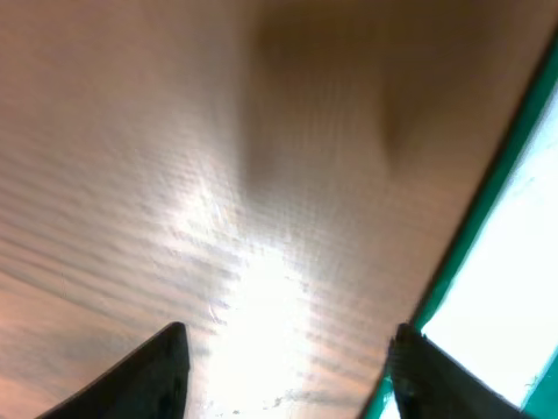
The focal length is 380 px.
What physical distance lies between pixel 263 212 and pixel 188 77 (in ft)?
0.172

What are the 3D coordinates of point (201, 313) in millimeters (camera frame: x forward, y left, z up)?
(155, 32, -43)

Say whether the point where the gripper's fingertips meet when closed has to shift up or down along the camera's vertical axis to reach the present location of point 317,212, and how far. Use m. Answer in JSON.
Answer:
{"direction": "up", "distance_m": 0.033}

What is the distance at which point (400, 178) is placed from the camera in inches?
5.23

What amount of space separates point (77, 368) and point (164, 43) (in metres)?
0.142

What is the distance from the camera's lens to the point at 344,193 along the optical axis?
135 mm

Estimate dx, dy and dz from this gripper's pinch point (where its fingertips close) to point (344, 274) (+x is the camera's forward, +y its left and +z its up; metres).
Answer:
(0.052, -0.025, 0.009)

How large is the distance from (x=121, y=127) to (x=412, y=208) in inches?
4.18

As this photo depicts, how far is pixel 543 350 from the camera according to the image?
0.464 ft

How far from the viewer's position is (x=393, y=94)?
0.123 metres

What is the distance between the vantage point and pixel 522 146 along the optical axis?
12.3 cm

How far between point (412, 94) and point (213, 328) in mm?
118

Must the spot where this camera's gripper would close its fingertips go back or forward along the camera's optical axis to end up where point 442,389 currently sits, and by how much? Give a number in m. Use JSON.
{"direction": "back", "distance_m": 0.033}

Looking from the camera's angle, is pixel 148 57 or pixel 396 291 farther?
pixel 396 291

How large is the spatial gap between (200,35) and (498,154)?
107 mm

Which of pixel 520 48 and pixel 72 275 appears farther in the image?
pixel 72 275

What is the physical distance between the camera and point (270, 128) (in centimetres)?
12.8

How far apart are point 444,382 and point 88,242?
13.1 centimetres

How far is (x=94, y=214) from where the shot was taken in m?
0.141

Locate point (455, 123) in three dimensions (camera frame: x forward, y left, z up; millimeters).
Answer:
(126, -59, 29)

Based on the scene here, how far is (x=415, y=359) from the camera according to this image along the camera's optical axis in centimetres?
7.4

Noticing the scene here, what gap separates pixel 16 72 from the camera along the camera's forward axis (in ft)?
0.408

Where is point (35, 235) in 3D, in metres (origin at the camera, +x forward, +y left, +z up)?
(0.145, 0.093, -0.010)

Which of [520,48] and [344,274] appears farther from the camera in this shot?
[344,274]

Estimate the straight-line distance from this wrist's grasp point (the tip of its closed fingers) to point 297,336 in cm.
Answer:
6.6
